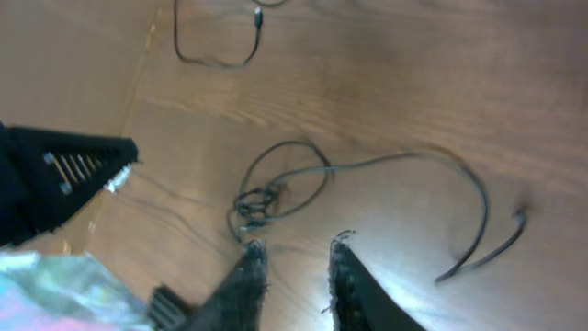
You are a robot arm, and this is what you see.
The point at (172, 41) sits 78.8 centimeters from the camera.
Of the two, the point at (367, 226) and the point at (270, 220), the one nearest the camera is the point at (367, 226).
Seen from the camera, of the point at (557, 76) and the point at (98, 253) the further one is the point at (98, 253).
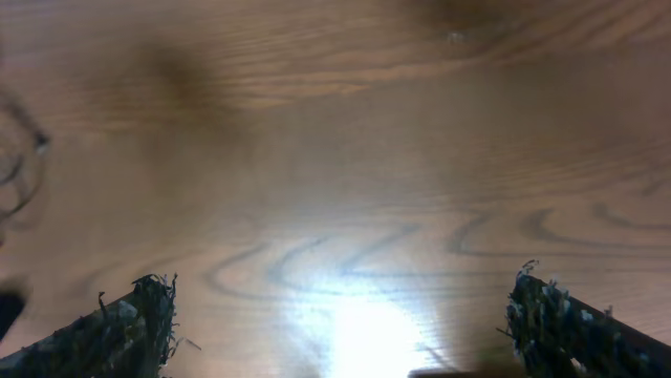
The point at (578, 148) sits 40.0 centimeters from the camera.
